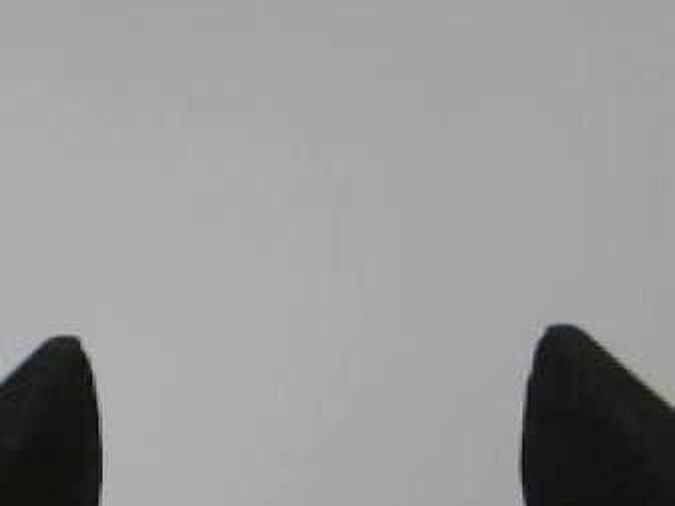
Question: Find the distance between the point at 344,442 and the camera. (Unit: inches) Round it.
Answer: Estimated at 14 in.

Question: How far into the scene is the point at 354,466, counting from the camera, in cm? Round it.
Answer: Around 35 cm.

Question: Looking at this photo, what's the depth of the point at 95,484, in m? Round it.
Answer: Close to 0.12 m.

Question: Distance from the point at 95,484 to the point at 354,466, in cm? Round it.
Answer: My estimate is 24 cm.

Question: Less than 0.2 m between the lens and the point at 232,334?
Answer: no

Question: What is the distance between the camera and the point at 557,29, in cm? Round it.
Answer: 48 cm or so.

